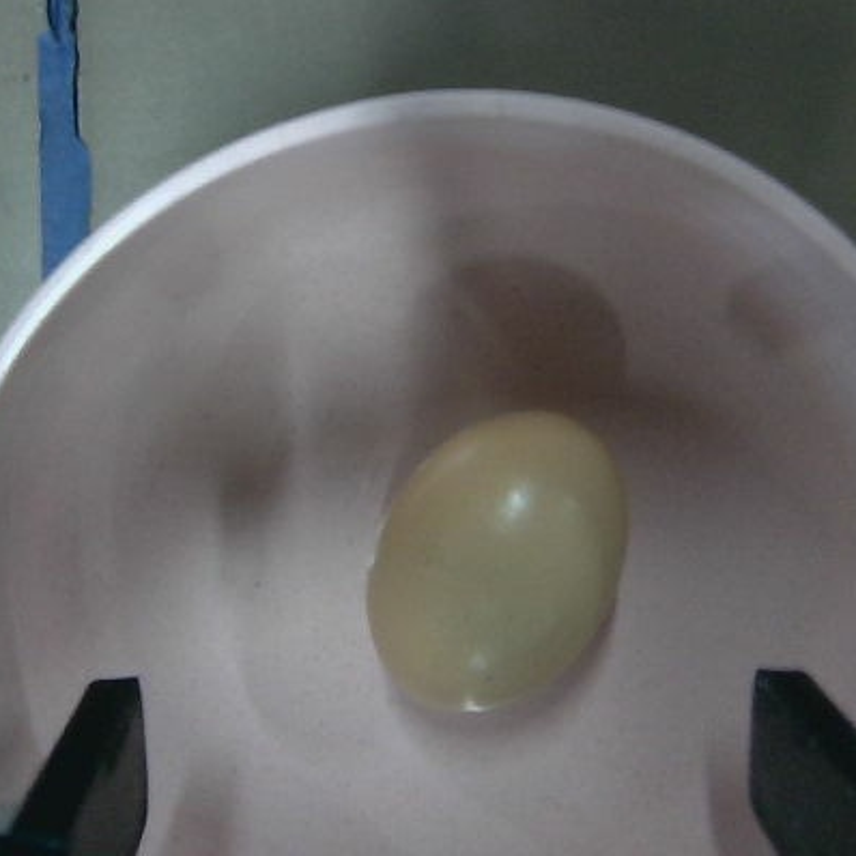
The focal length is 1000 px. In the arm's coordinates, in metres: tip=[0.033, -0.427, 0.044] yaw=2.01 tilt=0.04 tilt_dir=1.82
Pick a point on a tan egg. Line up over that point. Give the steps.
Tan egg: pixel (493, 581)
Going straight down, the gripper lands at: (430, 660)
Error right in the picture ≈ 0.011 m
Error up in the picture ≈ 0.014 m
Picture right, in the arm's axes = (cos(yaw), sin(yaw)) = (cos(2.01), sin(2.01)) = (-0.425, 0.905)
Picture up, in the arm's axes = (-sin(yaw), cos(yaw)) = (-0.905, -0.425)
Move = error right * picture right + error up * picture up = 0.011 * (-0.425, 0.905) + 0.014 * (-0.905, -0.425) = (-0.017, 0.004) m
New position = tip + move = (0.033, -0.427) + (-0.017, 0.004) = (0.016, -0.423) m
Distance to move = sqrt((-0.017)^2 + 0.004^2) = 0.017 m
Lined up before the move (within 0.02 m)? 0.017 < 0.02, so yes
